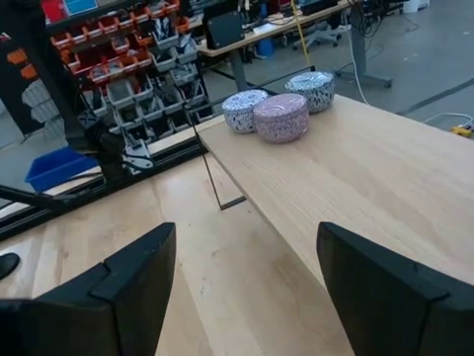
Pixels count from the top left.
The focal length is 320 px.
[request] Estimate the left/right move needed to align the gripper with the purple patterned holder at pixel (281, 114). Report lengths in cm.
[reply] right 6.1 centimetres
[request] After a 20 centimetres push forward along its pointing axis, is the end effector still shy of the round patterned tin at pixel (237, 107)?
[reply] yes
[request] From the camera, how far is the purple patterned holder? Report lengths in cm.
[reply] 34.8 centimetres
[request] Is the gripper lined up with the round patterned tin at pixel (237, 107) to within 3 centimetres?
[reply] yes
